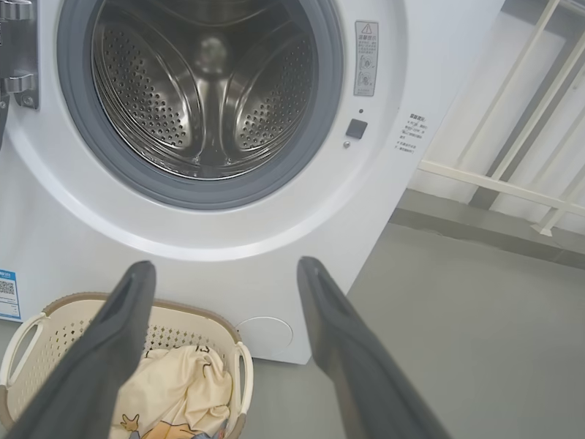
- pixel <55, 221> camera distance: 435 mm
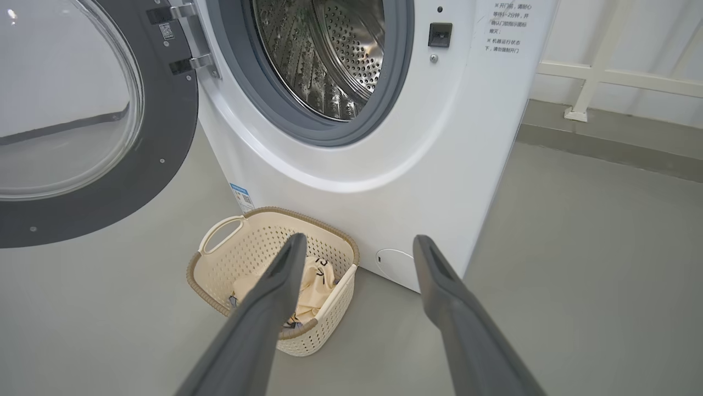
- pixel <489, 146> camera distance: 278 mm
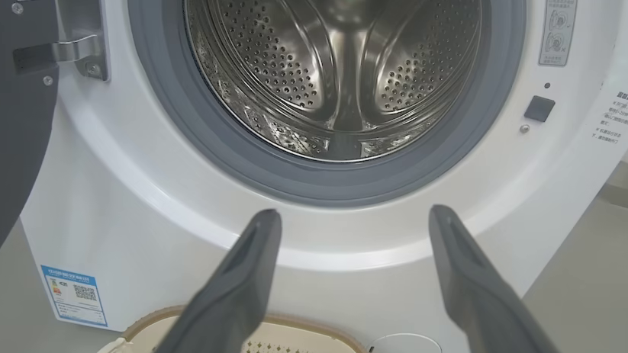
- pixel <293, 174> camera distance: 393 mm
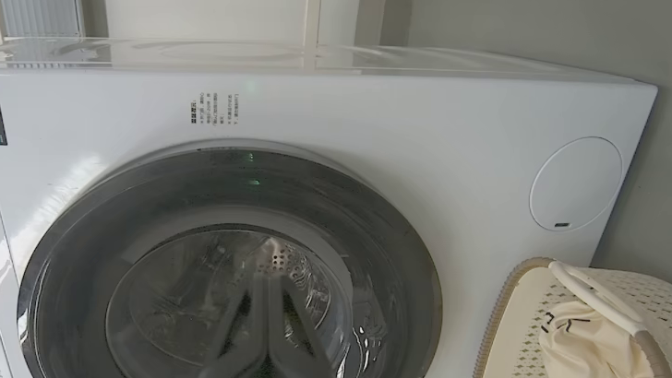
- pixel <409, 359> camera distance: 528 mm
